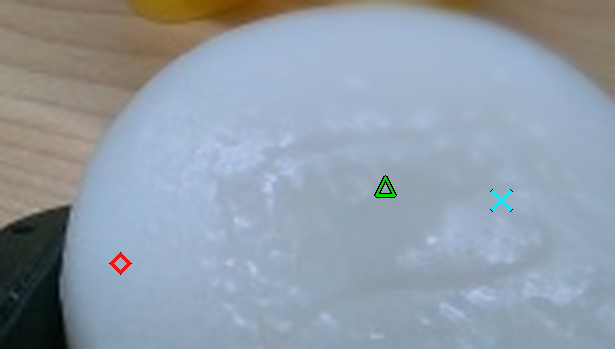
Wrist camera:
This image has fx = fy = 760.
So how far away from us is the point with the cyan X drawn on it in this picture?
74 mm.

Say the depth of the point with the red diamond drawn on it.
73 mm.

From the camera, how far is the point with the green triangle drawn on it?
74 mm.

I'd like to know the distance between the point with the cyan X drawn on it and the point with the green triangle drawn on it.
11 mm.

